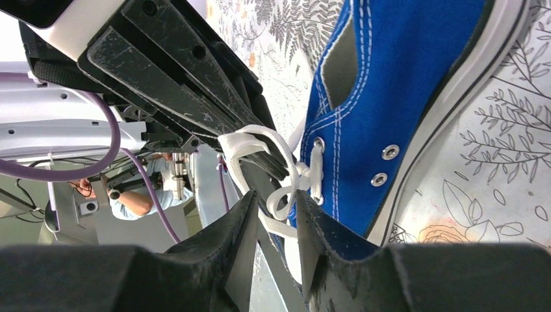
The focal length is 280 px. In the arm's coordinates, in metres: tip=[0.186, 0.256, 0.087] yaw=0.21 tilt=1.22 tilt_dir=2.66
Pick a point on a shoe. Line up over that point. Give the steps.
Shoe: pixel (414, 54)
Where the gripper would land: (290, 191)
Error right in the picture ≈ 0.051 m
Error up in the picture ≈ 0.066 m
Picture right, in the arm's axes = (cos(yaw), sin(yaw)) = (cos(0.21), sin(0.21)) = (0.978, 0.208)
Picture up, in the arm's axes = (-sin(yaw), cos(yaw)) = (-0.208, 0.978)
Move = error right × picture right + error up × picture up = 0.051 × (0.978, 0.208) + 0.066 × (-0.208, 0.978) = (0.036, 0.075) m
New position = tip + move = (0.186, 0.256) + (0.036, 0.075) = (0.222, 0.331) m
Length of the move = √(0.036² + 0.075²) = 0.083 m
Lined up before moving (within 0.02 m)? 0.083 ≥ 0.02, so no
